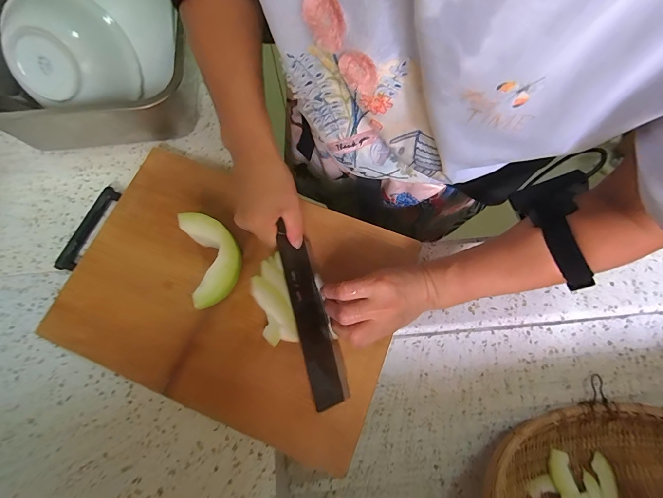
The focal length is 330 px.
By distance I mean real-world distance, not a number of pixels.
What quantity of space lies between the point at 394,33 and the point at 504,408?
467 millimetres

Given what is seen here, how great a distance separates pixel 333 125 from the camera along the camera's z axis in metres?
0.32

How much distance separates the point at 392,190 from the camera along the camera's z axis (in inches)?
17.06

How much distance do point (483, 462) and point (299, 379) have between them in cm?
30.8

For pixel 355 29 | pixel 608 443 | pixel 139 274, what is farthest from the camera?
pixel 608 443

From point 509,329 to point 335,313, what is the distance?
0.24 meters

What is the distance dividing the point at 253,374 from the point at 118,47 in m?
0.47

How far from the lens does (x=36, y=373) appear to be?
0.39 metres

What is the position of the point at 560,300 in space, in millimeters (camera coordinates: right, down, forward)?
(284, 64, 405)

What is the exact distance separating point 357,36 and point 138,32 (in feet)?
1.33

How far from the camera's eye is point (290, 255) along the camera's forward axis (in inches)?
13.70

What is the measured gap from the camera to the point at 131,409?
378mm

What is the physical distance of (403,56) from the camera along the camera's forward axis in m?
0.23

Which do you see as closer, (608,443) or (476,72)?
(476,72)

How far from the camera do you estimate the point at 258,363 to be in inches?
14.45

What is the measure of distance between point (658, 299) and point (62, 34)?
81.0 cm

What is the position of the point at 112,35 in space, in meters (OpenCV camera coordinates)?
(-0.297, -0.289, 0.441)

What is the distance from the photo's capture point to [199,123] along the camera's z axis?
0.49 meters

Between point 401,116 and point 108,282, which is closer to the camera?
point 401,116

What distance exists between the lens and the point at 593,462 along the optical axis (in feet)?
1.45

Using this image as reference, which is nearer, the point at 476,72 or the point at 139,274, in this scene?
the point at 476,72

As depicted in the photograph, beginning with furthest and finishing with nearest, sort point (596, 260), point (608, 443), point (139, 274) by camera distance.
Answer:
point (608, 443)
point (139, 274)
point (596, 260)

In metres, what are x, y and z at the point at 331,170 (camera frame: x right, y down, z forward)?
(0.000, -0.130, 0.540)
